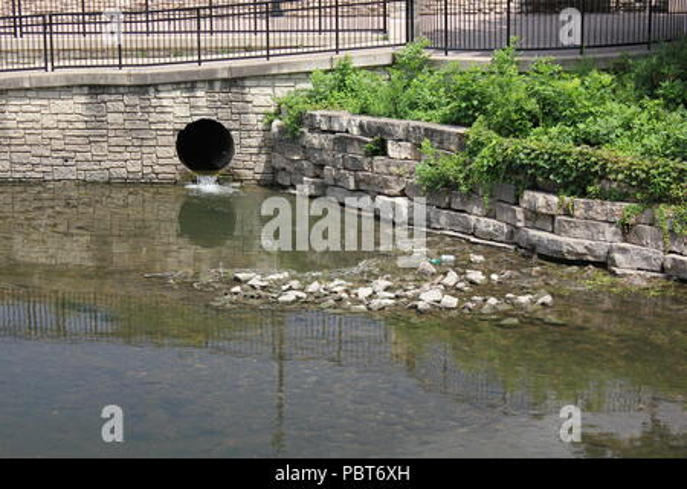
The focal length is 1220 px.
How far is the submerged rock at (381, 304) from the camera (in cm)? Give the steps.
Edges: (368, 307), (394, 300)
True span ≈ 32.4 cm
Span in pixels = √((394 - 368)² + (307 - 300)²) = 27 px
Distance = focal length · true span / span in pixels = 1220 · 32.4 / 27 = 1464.0 cm
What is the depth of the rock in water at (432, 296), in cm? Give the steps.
Edges: (419, 298), (443, 294)
True span ≈ 28.8 cm
Span in pixels = √((443 - 419)² + (298 - 294)²) = 24 px
Distance = focal length · true span / span in pixels = 1220 · 28.8 / 24 = 1464.0 cm
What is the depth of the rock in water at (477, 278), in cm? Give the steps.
Edges: (465, 274), (486, 279)
True span ≈ 27.8 cm
Span in pixels = √((486 - 465)² + (279 - 274)²) = 22 px
Distance = focal length · true span / span in pixels = 1220 · 27.8 / 22 = 1541.6 cm
